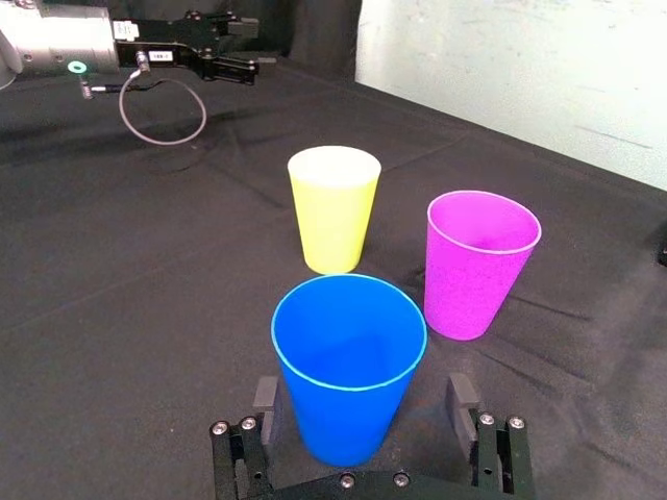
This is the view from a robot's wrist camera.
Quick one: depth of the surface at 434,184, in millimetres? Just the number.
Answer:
437
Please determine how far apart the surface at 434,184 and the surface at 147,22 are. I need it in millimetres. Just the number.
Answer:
331
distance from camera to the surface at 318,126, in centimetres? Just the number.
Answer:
55.8
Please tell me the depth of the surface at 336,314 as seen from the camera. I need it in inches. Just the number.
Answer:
8.0
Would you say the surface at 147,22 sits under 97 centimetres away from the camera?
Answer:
yep
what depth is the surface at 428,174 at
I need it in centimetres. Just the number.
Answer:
45.5
